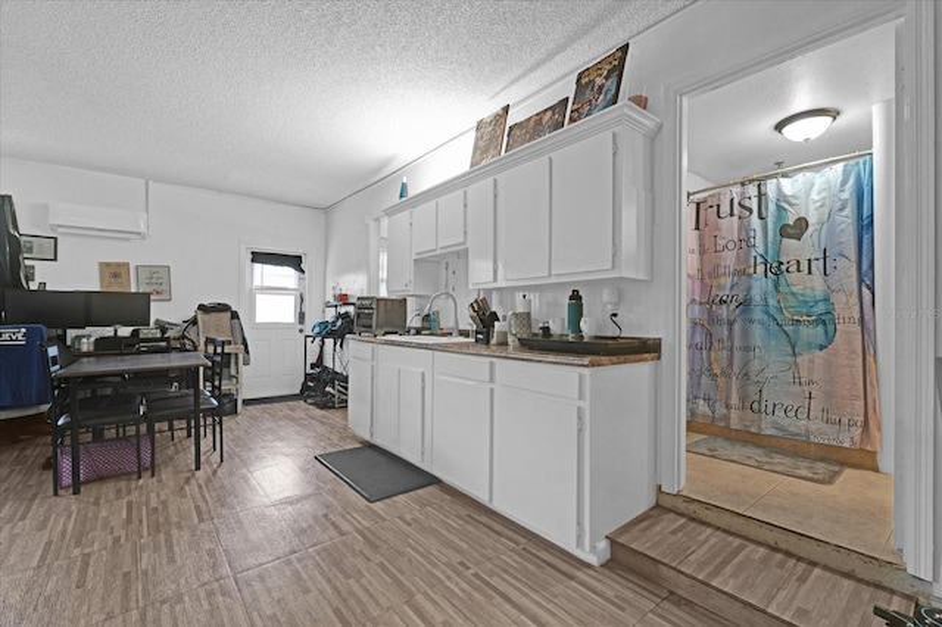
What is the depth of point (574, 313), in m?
2.58
